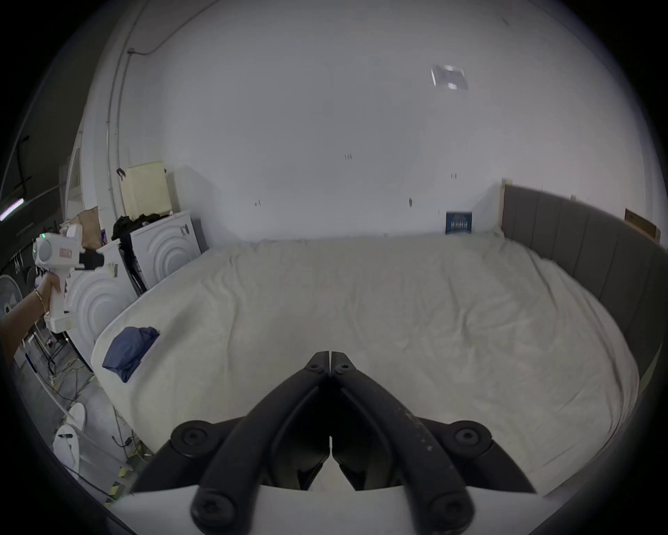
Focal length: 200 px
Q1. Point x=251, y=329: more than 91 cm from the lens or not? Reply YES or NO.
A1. NO

